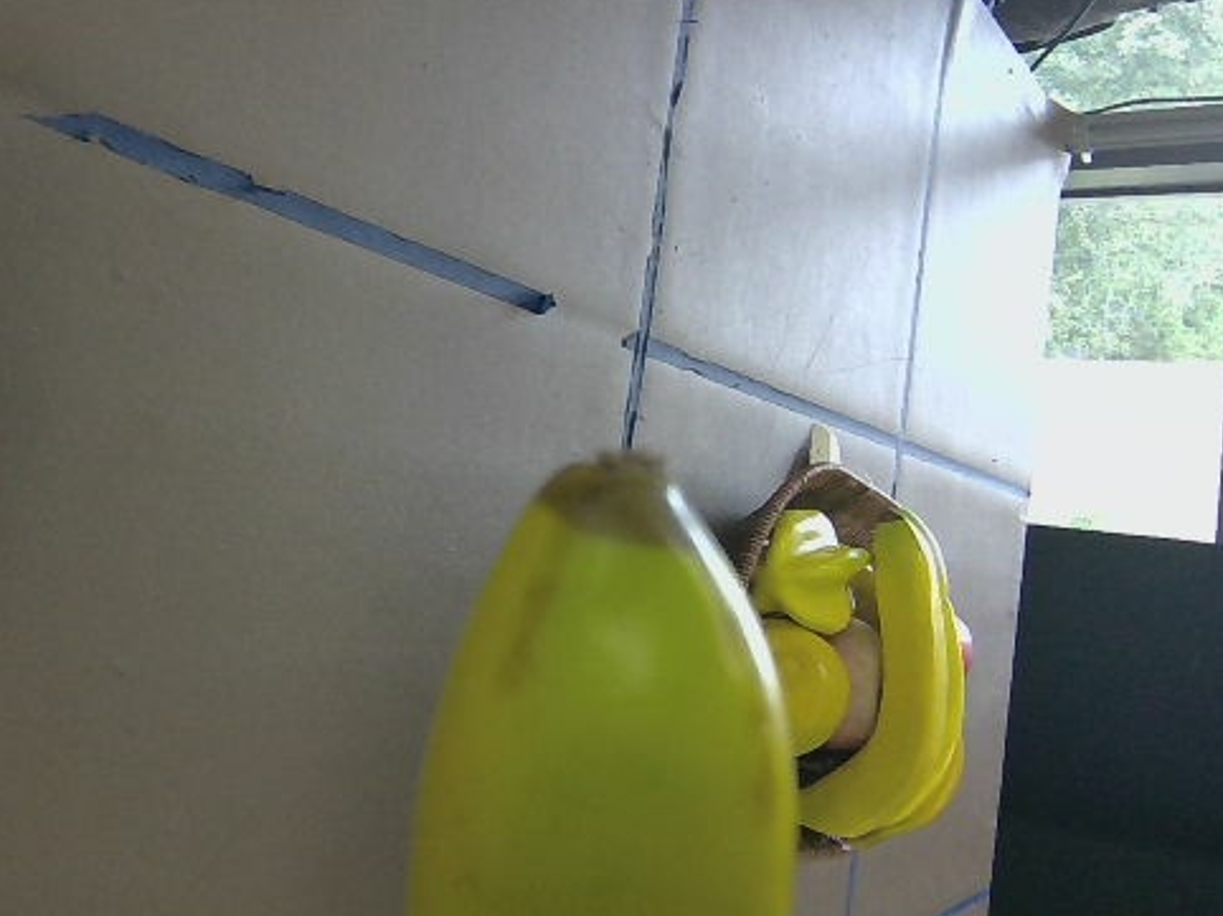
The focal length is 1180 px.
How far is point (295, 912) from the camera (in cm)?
43.8
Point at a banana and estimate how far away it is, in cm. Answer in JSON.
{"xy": [605, 805], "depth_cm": 10.7}
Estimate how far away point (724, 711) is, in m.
0.11
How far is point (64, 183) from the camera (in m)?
0.35
